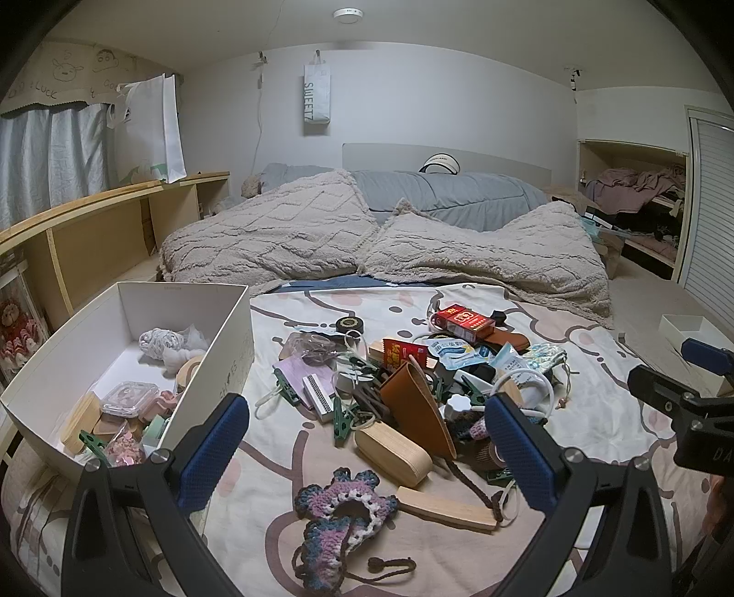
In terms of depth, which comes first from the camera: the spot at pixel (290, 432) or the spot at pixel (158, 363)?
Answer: The spot at pixel (290, 432)
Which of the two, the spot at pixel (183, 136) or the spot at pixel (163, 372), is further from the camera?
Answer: The spot at pixel (183, 136)
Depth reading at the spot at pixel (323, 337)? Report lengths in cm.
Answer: Approximately 41.4 cm
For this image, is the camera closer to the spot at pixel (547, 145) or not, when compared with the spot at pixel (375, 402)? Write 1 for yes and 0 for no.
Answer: 0
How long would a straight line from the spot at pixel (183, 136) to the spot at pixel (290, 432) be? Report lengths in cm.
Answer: Approximately 152.7 cm
